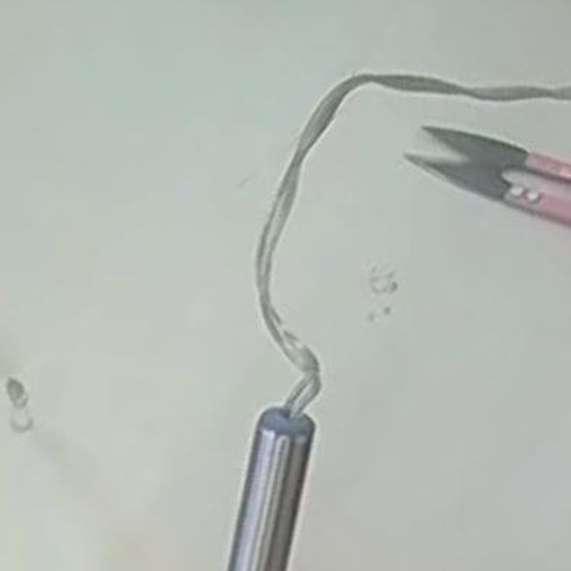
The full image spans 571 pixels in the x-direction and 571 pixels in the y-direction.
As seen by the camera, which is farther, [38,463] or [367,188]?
[367,188]

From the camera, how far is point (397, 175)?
1.224 feet

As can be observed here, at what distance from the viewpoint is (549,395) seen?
0.320m

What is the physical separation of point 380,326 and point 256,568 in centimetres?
16.2

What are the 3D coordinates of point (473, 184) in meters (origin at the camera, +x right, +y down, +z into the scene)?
(0.060, -0.032, 0.371)

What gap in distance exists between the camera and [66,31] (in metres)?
0.437

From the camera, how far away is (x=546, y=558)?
290 mm

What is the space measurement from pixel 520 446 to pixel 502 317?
44mm

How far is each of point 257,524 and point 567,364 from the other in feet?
0.556

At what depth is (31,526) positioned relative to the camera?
0.963 feet

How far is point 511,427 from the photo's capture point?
31.3cm

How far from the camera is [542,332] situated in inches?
13.16

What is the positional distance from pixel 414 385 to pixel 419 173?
82 mm

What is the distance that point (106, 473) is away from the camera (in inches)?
11.85

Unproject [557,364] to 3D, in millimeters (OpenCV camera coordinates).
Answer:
(76, 22, 327)

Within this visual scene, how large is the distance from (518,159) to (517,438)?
0.103 meters

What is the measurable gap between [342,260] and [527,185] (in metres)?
0.066

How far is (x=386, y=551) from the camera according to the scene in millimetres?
292

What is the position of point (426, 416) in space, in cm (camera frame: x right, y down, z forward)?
(3.8, 3.5, 31.6)
